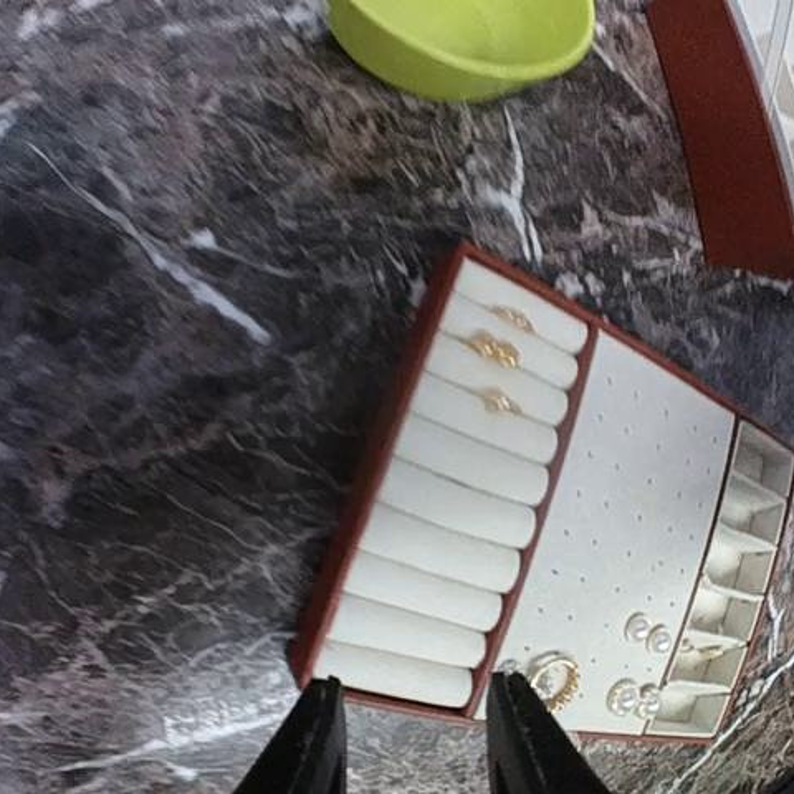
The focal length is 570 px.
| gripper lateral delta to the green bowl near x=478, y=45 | Right: 28 mm |
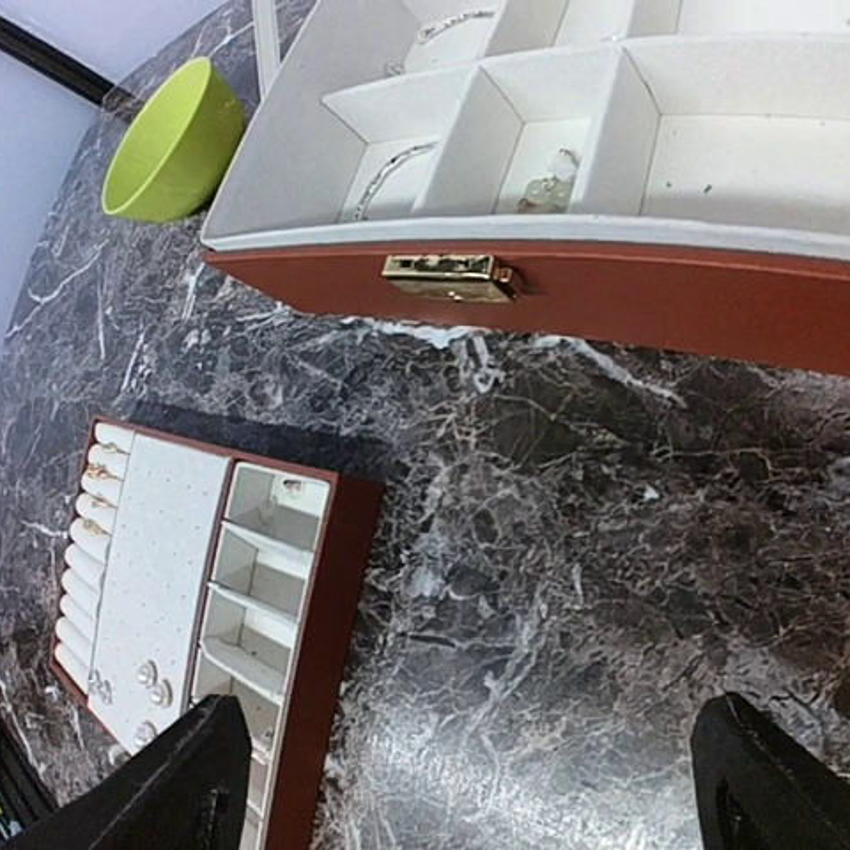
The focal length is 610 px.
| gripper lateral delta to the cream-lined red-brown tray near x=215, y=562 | Left: 99 mm |
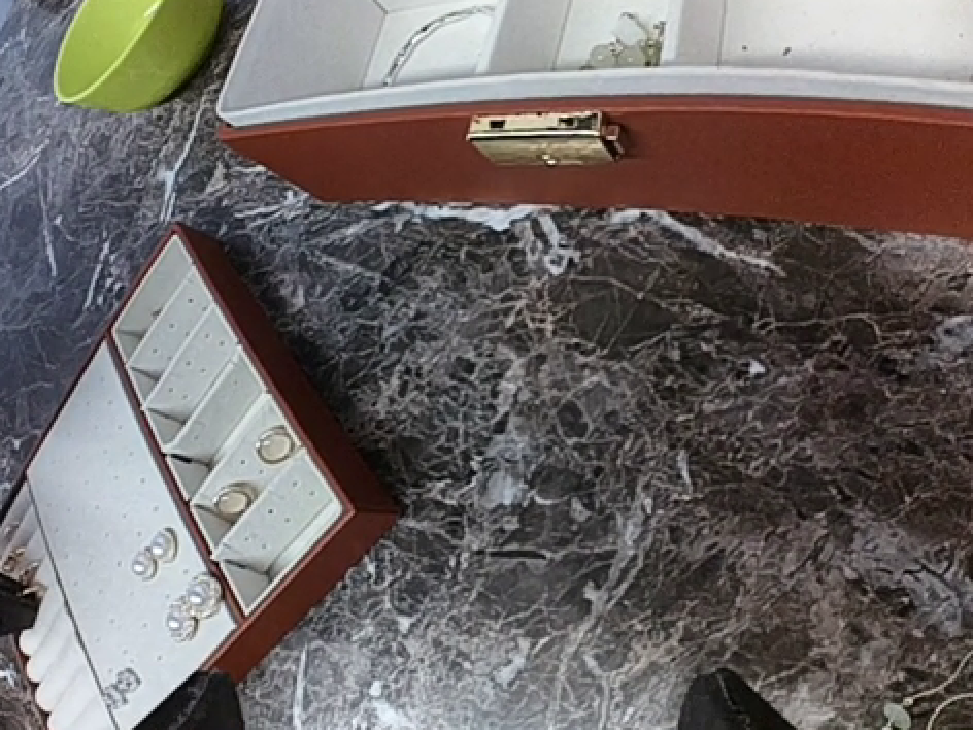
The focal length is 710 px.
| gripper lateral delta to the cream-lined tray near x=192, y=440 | Left: 96 mm |
